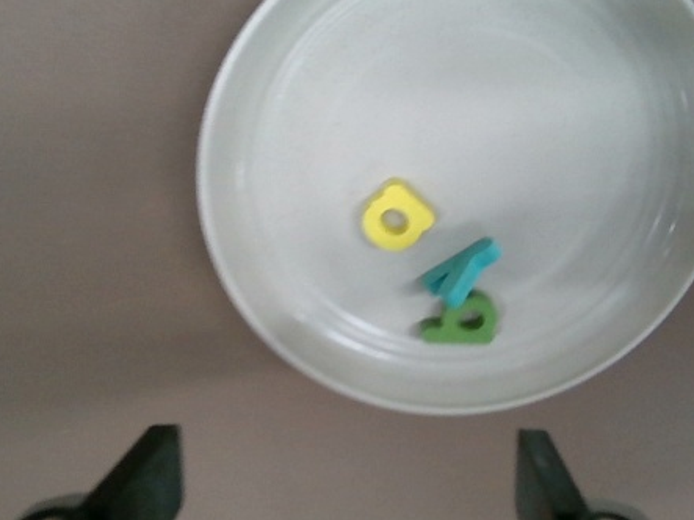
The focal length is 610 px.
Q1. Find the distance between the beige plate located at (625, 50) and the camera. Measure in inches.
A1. 8.2 inches.

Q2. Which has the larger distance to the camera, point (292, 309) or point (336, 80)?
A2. Point (292, 309).

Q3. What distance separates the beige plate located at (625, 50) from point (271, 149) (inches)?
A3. 5.3 inches.

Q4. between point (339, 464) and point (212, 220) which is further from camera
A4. Point (339, 464).

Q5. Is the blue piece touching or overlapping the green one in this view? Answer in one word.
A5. Yes

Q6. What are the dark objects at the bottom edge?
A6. Gripper fingers

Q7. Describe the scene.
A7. A round, pale dish sits on a plain brownish surface, partly cut off by the edges of the photo. Three small letter-shaped pieces lie in it: one yellow, one blue and one green. Two dark gripper fingers show at the bottom of the picture.

